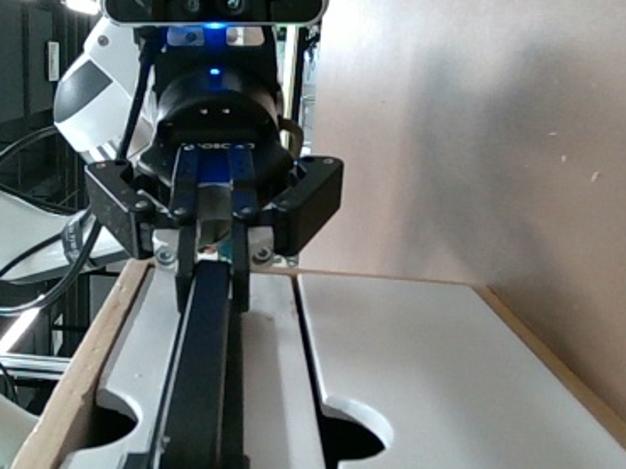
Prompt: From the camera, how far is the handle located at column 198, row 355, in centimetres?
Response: 18.9

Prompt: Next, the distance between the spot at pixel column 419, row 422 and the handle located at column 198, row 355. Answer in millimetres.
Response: 92

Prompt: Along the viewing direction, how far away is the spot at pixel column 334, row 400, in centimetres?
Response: 24.8

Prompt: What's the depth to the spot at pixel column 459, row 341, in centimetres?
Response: 31.3

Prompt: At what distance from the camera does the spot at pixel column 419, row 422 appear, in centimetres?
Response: 23.7

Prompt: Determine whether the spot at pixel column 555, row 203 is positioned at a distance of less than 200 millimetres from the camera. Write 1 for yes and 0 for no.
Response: 0

